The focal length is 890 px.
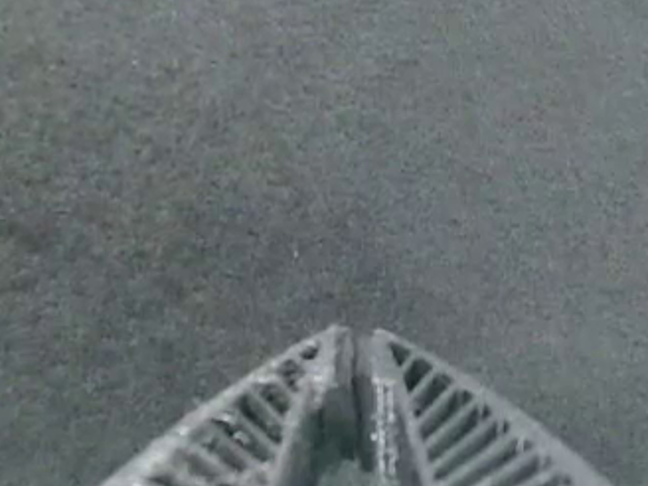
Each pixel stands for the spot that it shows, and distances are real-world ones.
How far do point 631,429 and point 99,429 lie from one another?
125 mm

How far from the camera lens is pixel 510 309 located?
9.05 inches

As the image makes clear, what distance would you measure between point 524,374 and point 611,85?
9.9cm

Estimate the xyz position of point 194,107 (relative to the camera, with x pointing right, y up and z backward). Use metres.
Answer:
(-0.034, 0.036, -0.244)

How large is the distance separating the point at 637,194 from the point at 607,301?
0.118 ft

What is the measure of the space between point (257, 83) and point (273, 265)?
54 mm

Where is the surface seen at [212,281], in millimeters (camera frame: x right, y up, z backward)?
(-27, -9, -224)

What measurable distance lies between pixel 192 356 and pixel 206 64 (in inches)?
3.30

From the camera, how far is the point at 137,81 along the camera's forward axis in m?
0.25

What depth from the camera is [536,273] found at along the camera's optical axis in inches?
9.25

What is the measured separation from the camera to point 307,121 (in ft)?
0.81

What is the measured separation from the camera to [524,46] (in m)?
0.27

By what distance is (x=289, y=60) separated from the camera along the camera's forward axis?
254mm

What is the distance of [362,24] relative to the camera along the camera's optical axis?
0.865ft

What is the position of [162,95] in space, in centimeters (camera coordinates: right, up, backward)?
(-4.3, 3.9, -24.5)

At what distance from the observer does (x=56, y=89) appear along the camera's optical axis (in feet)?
0.80

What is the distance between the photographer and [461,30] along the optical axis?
267 millimetres
